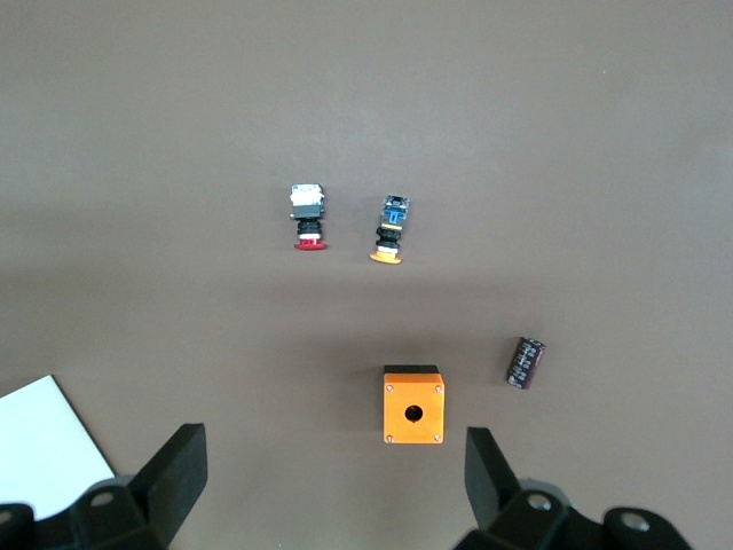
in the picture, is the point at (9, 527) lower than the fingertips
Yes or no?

Yes

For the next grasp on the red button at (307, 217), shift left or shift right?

Left

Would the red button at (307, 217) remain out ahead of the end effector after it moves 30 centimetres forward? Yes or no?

Yes

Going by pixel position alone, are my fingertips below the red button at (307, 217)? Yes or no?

Yes

